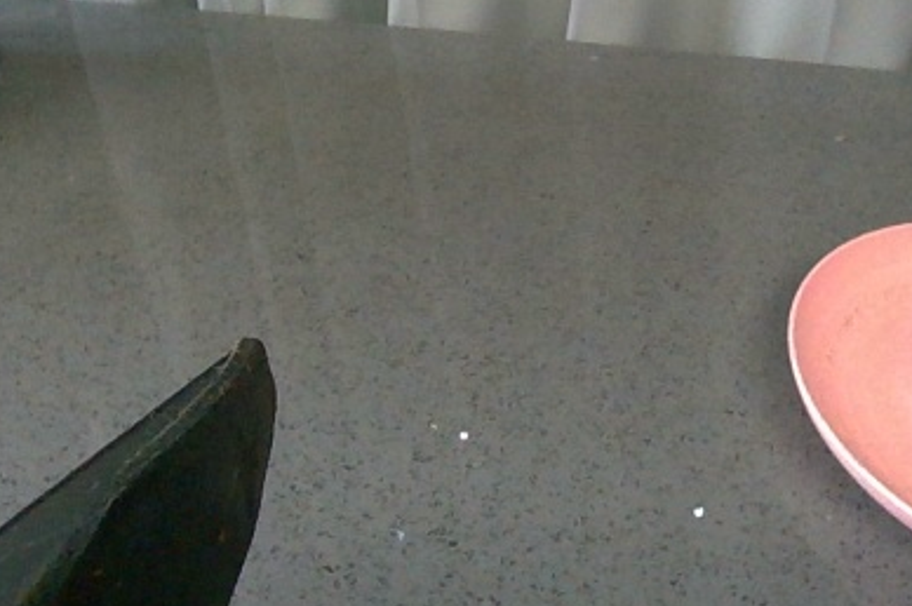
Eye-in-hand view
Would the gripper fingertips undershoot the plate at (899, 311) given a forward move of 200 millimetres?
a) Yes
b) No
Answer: a) Yes
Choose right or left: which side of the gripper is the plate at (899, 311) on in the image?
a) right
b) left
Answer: a) right
